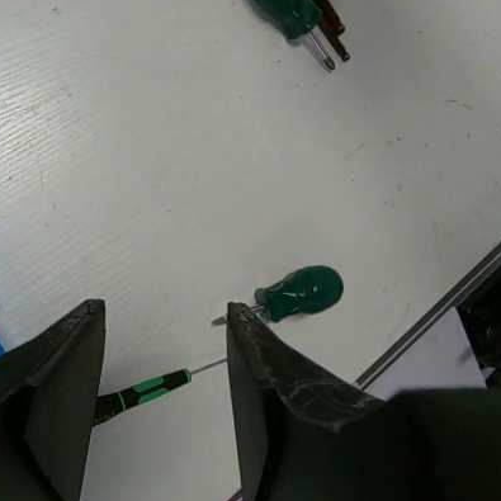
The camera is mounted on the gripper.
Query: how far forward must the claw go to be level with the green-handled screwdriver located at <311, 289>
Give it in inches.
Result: 4.9
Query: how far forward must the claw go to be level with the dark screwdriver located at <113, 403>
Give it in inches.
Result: 1.8
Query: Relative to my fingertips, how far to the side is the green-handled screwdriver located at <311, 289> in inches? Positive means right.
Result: 3.8
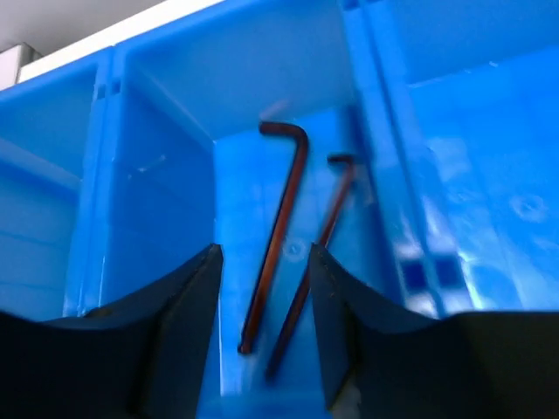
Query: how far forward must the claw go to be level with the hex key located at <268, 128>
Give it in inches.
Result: 6.0
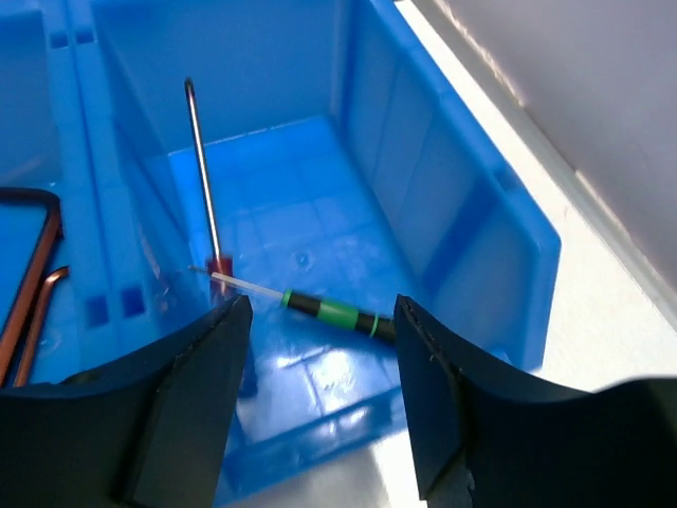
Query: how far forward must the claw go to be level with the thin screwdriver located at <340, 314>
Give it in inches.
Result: 1.5
